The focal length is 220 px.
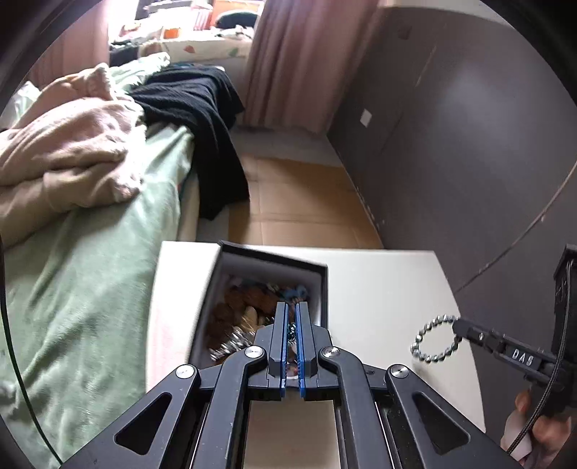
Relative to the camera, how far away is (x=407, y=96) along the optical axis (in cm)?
72.1

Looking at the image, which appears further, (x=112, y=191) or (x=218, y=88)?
(x=218, y=88)

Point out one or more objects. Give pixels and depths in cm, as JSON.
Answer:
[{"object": "black jewelry box", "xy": [274, 260], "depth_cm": 20.9}]

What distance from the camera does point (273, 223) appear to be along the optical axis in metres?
0.903

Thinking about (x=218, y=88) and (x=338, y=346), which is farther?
(x=218, y=88)

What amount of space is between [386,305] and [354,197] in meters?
0.976

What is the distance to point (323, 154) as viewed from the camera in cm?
136.1

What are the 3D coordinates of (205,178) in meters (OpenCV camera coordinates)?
(-0.263, -0.224, 0.626)

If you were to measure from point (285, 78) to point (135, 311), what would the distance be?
1.436 metres

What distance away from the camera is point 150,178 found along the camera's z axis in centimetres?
30.2

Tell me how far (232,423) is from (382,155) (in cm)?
114.9

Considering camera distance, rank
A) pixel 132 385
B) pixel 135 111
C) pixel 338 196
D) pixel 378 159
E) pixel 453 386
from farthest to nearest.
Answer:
pixel 338 196
pixel 378 159
pixel 135 111
pixel 453 386
pixel 132 385

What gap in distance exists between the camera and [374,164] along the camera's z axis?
1023mm

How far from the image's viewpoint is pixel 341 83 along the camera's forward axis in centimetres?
112.7

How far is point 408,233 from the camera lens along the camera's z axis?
0.822 metres

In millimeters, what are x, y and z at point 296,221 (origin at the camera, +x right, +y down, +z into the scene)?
(25, -123, 936)

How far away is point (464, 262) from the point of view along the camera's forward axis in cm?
56.0

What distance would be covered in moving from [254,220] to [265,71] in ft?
3.052
